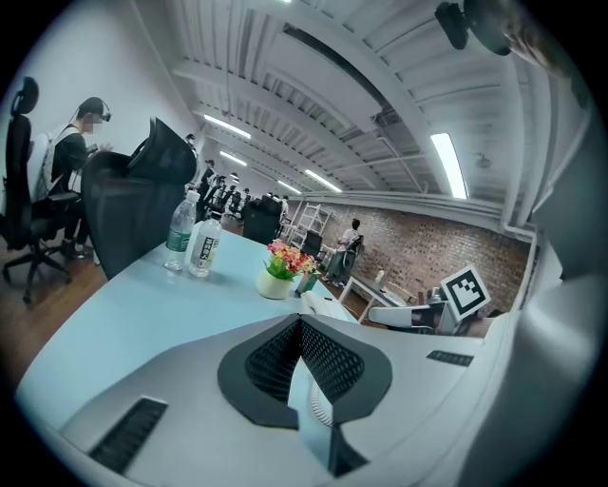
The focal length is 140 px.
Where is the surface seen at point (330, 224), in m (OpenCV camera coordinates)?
(0.986, -0.670, 5.067)

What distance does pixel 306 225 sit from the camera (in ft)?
17.91

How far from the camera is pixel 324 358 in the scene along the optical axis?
0.232ft

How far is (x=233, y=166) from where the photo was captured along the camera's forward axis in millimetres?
4413

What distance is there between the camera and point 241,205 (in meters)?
4.36

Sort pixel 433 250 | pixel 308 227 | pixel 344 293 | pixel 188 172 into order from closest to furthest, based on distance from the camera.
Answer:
pixel 188 172
pixel 344 293
pixel 433 250
pixel 308 227

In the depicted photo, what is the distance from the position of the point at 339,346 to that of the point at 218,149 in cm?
595.0

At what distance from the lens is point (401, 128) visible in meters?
1.50

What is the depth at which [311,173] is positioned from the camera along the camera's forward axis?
374.6 cm

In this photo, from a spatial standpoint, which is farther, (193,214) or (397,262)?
(397,262)

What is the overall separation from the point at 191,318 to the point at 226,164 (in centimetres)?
555.0

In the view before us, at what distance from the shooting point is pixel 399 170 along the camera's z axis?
98.50 inches

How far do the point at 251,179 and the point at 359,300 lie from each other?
5.07 meters

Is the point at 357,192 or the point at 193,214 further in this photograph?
the point at 357,192

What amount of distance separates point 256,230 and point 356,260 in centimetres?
295.3

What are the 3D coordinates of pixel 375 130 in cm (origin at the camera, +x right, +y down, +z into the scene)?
(102.4, -156.9, 158.3)

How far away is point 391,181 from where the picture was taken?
3.01 meters

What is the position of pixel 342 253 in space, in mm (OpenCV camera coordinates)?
(980, 268, 3449)

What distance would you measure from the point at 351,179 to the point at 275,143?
2.40m

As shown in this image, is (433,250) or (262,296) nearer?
(262,296)

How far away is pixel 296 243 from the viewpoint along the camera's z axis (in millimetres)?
5395

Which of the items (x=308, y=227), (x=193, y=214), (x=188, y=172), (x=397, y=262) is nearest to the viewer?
(x=193, y=214)

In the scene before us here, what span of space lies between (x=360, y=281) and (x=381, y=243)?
2042 mm
